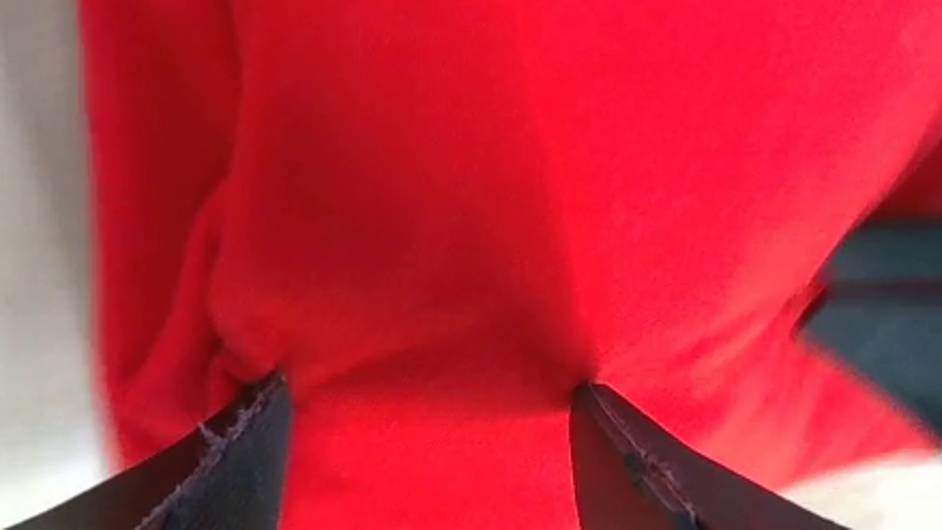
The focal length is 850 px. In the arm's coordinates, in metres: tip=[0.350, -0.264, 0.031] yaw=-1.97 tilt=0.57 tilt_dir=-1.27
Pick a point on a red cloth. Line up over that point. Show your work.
Red cloth: at (505, 86)
Where the gripper would land: (433, 393)
Error right in the picture ~ 0.012 m
Error up in the picture ~ 0.053 m
Picture right, in the arm's axes = (cos(yaw), sin(yaw)) = (cos(-1.97), sin(-1.97)) = (-0.389, -0.921)
Picture up, in the arm's axes = (-sin(yaw), cos(yaw)) = (0.921, -0.389)
Move = error right * picture right + error up * picture up = 0.012 * (-0.389, -0.921) + 0.053 * (0.921, -0.389) = (0.044, -0.032) m
Target = tip + move = (0.350, -0.264) + (0.044, -0.032) = (0.394, -0.296) m
Length of the move = sqrt(0.044**2 + (-0.032)**2) = 0.054 m
Lined up already (within 0.02 m)? 0.054 >= 0.02, so no
